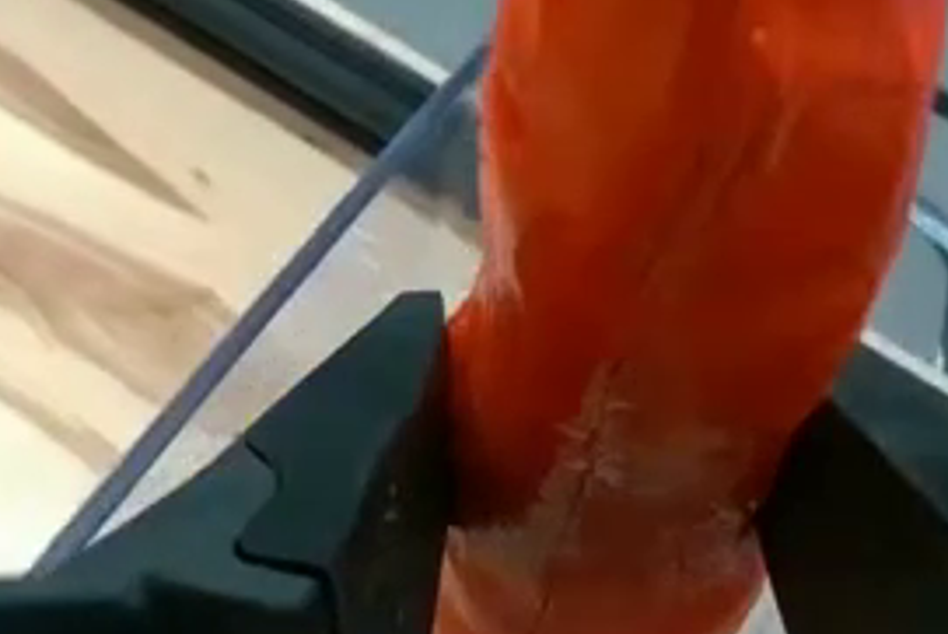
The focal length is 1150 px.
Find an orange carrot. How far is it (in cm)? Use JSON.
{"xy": [729, 75], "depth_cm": 6.8}
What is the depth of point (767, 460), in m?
0.08
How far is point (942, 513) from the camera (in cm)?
6.6
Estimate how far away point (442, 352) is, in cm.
9.2
